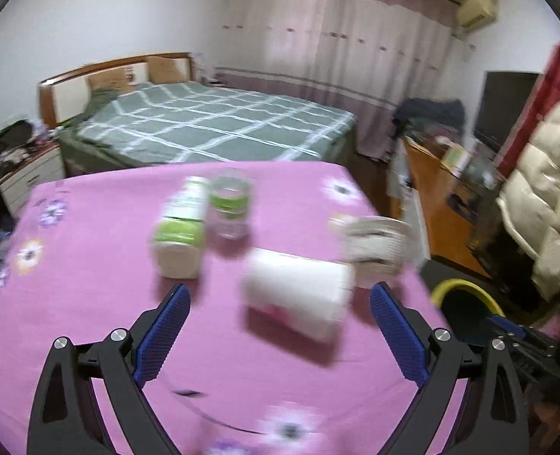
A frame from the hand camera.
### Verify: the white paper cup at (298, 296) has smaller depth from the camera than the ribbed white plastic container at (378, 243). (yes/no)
Yes.

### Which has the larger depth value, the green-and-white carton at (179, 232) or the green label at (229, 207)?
The green label.

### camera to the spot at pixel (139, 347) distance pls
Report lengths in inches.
2.4 in.

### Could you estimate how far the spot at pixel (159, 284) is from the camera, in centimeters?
21.1 cm.

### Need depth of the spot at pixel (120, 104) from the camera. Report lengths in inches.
51.7 in.

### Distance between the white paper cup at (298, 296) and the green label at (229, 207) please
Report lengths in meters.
0.130 m.

